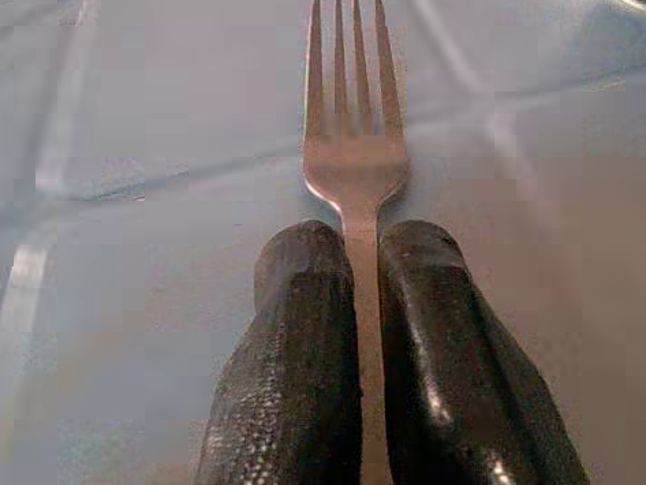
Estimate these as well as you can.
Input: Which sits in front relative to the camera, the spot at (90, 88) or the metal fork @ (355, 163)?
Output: The metal fork @ (355, 163)
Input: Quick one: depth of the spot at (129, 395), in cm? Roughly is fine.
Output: 10 cm
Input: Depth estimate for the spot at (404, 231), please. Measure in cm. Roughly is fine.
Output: 9 cm
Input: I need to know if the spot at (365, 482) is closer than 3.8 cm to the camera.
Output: No
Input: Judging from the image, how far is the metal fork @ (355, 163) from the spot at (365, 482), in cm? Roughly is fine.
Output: 7 cm
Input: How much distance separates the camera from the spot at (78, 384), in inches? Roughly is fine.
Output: 4 in
